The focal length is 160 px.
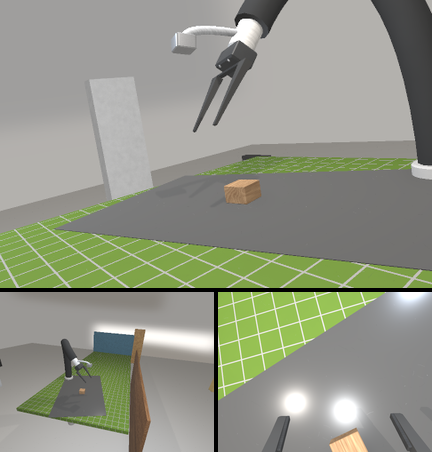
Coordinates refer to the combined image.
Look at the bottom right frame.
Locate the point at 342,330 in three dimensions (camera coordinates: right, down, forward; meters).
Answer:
(0.030, -0.076, 0.281)

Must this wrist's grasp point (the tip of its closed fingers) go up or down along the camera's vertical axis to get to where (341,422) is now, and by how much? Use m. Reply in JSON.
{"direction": "down", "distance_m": 0.047}

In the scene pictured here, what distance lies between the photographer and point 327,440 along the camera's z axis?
0.250m

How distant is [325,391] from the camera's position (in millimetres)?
264

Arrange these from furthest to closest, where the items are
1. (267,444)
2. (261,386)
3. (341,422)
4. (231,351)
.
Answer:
(231,351)
(261,386)
(341,422)
(267,444)

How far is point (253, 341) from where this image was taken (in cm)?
29.9

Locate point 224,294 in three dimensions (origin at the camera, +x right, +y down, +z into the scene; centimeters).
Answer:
(-20.9, -16.3, 32.7)

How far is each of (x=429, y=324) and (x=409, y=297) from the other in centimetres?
5.9

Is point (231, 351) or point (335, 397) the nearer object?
point (335, 397)

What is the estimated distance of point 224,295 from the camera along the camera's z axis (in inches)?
12.86

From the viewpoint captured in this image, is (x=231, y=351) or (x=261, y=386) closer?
(x=261, y=386)

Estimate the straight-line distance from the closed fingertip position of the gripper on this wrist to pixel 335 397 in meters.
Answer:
0.140

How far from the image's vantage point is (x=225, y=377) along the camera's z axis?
0.292 metres

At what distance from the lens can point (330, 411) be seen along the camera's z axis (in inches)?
10.12

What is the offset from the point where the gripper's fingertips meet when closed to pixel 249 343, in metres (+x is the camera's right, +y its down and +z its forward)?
(-0.155, -0.089, 0.179)

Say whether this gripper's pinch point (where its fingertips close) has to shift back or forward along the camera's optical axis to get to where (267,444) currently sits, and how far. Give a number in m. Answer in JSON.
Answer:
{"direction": "back", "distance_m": 0.024}

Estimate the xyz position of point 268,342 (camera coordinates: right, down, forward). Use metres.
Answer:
(-0.106, -0.056, 0.294)

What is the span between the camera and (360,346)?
0.271 metres

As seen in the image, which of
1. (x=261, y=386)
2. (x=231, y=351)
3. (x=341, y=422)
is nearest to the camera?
(x=341, y=422)

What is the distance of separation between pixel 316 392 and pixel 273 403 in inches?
3.02

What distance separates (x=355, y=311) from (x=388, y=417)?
19.0cm

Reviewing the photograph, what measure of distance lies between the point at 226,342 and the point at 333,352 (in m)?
0.210

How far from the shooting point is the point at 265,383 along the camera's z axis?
0.279 meters

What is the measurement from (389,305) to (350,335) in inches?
3.45

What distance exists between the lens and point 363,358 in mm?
267

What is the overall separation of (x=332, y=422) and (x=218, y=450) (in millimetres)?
202
